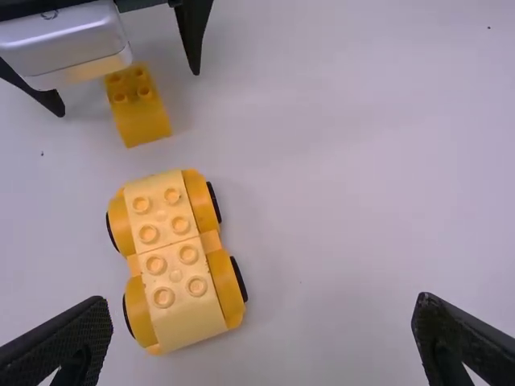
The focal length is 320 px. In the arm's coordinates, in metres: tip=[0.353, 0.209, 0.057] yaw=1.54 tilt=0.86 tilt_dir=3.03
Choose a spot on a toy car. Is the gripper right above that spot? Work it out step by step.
Toy car: pixel (190, 304)
Spot straight below the gripper: (247, 321)
Error right in the picture ≈ -0.028 m
Error up in the picture ≈ 0.006 m
Picture right, in the arm's axes = (cos(yaw), sin(yaw)) = (cos(1.54), sin(1.54)) = (0.031, 1.000)
Picture up, in the arm's axes = (-sin(yaw), cos(yaw)) = (-1.000, 0.031)
Move = error right × picture right + error up × picture up = -0.028 × (0.031, 1.000) + 0.006 × (-1.000, 0.031) = (-0.007, -0.028) m
Target = tip + move = (0.353, 0.209) + (-0.007, -0.028) = (0.346, 0.181) m
Length of the move = √((-0.007)² + (-0.028)²) = 0.029 m
Lined up (within 0.02 m)? 0.029 ≥ 0.02, so no
